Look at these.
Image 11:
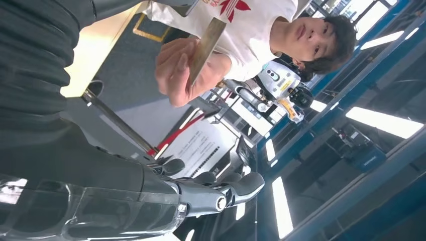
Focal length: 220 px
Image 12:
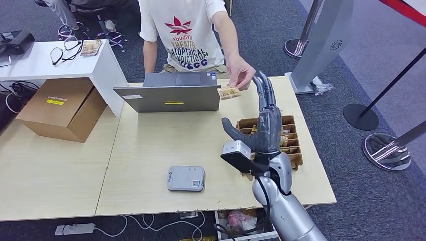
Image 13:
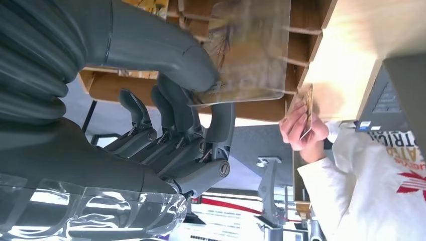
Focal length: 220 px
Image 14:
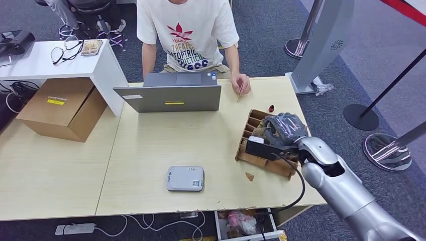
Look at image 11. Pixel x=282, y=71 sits 2.0 m from the camera.
